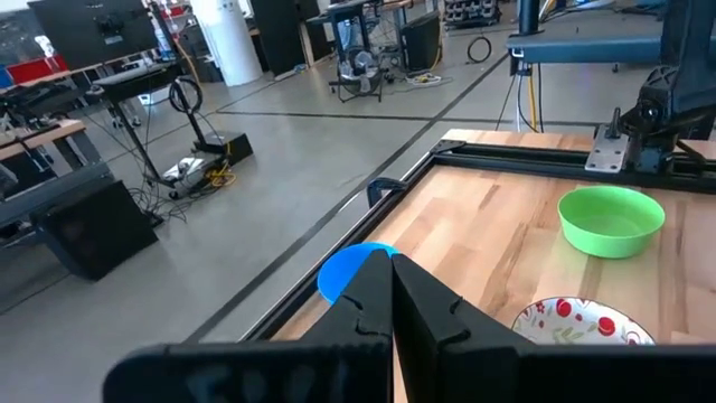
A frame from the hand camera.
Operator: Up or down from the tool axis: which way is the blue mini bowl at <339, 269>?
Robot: down
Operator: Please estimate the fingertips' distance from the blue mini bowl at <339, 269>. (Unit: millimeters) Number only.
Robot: 416
